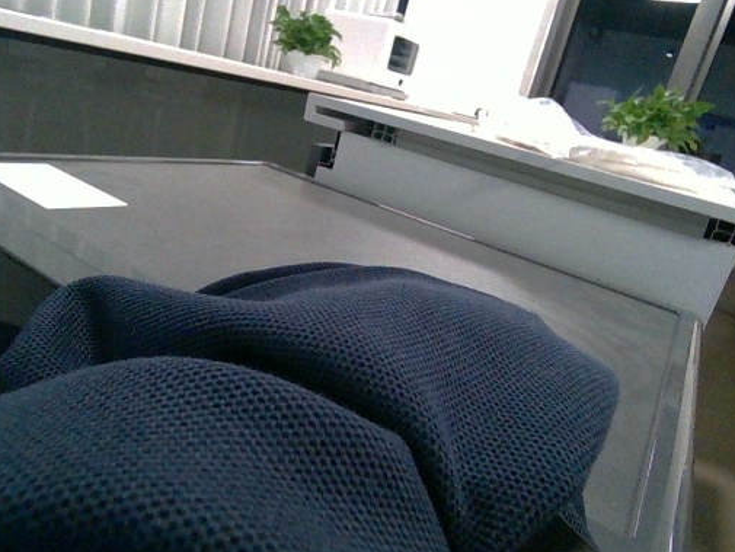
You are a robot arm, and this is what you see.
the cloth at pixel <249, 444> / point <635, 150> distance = 78.4 cm.
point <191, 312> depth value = 7.5 cm.
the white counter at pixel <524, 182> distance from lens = 76.4 cm.
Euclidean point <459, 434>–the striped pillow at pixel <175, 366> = Not in this picture.
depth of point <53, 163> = 52.8 cm.
